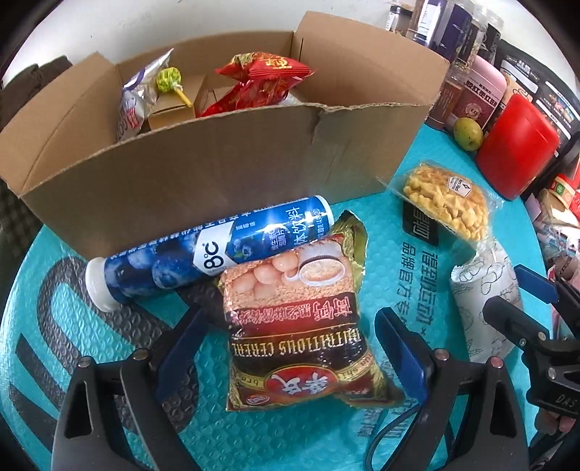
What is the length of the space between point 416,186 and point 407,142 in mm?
43

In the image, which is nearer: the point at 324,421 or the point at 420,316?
the point at 324,421

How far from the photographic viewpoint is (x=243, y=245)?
106 mm

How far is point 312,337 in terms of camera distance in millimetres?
74

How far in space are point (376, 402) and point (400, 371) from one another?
17 millimetres

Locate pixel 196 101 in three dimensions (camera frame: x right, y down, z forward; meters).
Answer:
(-0.083, -0.129, 0.156)

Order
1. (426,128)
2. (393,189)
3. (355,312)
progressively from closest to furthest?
(355,312) → (393,189) → (426,128)

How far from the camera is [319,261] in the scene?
9.2 centimetres

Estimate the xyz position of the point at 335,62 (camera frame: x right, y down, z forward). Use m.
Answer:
(0.045, -0.178, 0.160)

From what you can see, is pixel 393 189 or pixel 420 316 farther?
pixel 393 189

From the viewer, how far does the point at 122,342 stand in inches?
3.79

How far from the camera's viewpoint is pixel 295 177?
10.9 cm

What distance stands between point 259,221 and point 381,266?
84 mm

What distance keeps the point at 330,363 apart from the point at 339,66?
0.763 ft

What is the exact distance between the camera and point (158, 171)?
0.233 ft

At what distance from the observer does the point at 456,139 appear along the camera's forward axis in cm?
24.3

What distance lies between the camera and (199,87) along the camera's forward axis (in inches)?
6.43

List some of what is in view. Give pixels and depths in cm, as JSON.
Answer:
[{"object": "cardboard box", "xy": [203, 159], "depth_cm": 7.6}, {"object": "blue tube", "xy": [210, 250], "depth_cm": 10.2}, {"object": "cereal packet", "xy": [297, 326], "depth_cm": 7.6}]
